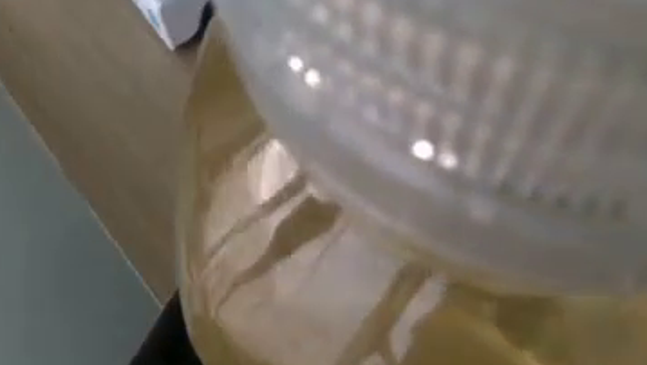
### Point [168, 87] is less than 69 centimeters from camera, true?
Yes.

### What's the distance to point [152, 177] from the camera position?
Approximately 46.3 centimeters.

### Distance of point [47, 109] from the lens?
Its depth is about 50.8 centimeters.

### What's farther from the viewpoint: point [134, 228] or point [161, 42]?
I'd go with point [161, 42].

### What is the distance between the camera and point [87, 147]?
Roughly 48.4 centimeters.

